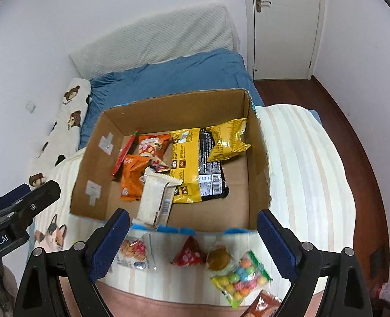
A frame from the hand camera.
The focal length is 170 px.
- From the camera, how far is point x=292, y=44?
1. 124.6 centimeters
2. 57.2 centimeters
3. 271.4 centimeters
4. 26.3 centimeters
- 1
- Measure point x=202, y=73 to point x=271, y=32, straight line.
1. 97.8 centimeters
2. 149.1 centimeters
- 1
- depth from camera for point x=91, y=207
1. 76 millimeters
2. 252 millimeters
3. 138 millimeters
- 2
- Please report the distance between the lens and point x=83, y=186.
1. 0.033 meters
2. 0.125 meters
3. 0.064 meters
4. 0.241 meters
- 4
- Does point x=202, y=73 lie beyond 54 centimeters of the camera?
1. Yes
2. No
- 1
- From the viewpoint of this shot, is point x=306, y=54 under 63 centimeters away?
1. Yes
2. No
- 2
